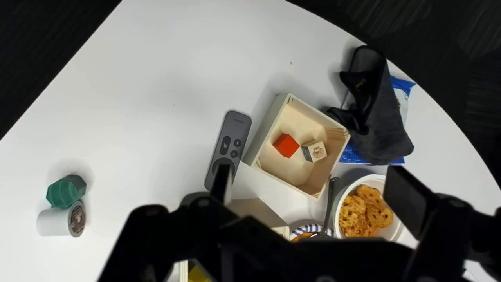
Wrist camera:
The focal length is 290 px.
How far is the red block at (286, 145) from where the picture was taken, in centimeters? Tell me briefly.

That's 48.3 cm.

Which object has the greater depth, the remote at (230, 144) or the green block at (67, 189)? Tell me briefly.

Farther: the remote

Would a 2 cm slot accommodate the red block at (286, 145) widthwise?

No.

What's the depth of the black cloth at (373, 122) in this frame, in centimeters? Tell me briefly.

Approximately 49.1 cm.

